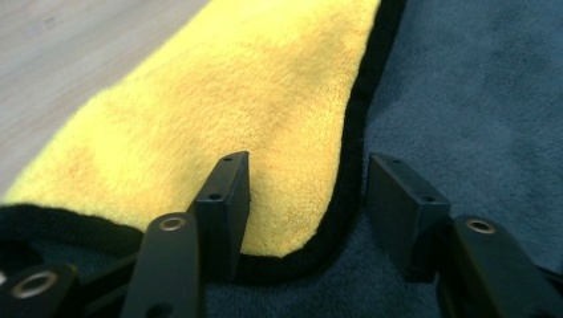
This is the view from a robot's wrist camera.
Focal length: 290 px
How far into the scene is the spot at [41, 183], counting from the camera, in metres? Around 0.097 metres
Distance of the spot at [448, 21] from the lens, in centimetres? Around 16.0 centimetres
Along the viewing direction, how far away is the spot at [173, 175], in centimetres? Around 10.0 centimetres
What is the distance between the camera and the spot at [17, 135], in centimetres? Around 12.7 centimetres
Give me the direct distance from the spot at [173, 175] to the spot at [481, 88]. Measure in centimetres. Around 14.0 centimetres
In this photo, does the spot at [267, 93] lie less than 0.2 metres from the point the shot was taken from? Yes
